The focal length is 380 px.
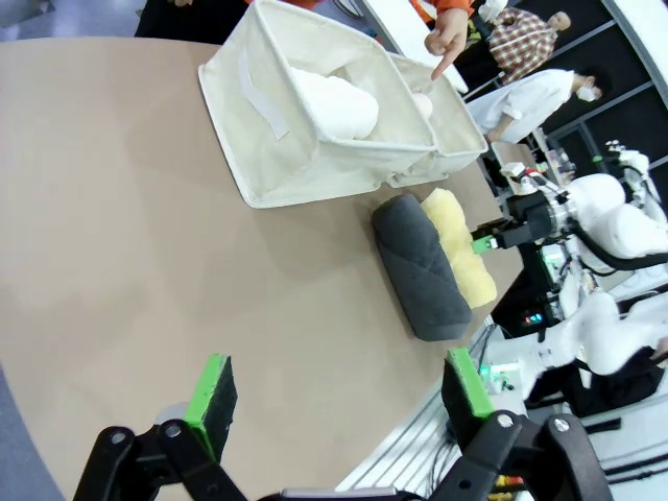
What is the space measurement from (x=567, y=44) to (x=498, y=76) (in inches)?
57.00

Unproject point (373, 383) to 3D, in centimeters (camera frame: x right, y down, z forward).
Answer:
(5.0, 16.1, 46.0)

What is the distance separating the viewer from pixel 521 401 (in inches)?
37.04

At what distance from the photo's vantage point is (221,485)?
0.071 metres

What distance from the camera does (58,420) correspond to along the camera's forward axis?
217 millimetres

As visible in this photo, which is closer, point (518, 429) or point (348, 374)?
point (518, 429)

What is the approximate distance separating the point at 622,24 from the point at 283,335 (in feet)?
15.993

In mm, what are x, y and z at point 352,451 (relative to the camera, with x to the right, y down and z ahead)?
(22, 225, 397)

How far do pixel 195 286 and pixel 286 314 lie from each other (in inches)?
4.27

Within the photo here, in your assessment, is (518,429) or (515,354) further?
(515,354)

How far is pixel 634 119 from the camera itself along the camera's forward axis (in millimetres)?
3021

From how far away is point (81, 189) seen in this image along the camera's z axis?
29.2 centimetres

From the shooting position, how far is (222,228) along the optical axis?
392mm

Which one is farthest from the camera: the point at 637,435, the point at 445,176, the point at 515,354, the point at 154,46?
the point at 637,435

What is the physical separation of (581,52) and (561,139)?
1.110m

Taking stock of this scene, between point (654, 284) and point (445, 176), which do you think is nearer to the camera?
point (445, 176)

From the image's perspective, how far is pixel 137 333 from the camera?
0.290 m

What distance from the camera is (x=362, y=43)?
0.544 meters

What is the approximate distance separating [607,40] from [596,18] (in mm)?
302

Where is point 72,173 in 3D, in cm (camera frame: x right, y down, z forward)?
(-24.3, -7.7, 28.8)

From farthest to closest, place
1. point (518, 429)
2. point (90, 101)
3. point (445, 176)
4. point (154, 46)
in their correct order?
point (445, 176) > point (154, 46) > point (90, 101) > point (518, 429)

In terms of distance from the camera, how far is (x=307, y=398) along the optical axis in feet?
1.270
